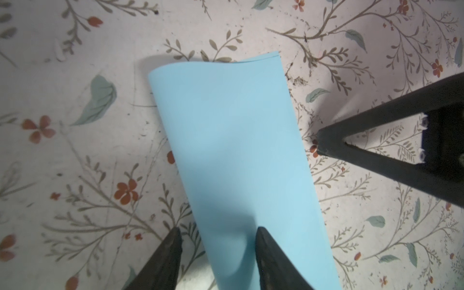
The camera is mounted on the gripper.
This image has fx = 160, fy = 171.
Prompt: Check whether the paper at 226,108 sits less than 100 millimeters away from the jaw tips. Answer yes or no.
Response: Yes.

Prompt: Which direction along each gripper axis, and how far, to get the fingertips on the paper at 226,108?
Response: 6 millimeters right, then 60 millimeters up, then 41 millimeters forward.

